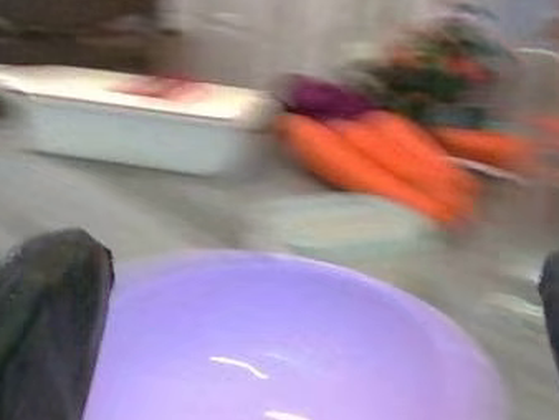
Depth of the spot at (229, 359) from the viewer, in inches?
10.1
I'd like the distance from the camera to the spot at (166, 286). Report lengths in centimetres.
25.7
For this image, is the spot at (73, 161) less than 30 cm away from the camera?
no
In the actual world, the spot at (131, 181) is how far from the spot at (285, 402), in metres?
0.333
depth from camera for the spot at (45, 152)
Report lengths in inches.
23.7
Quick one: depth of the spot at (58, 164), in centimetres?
57.8
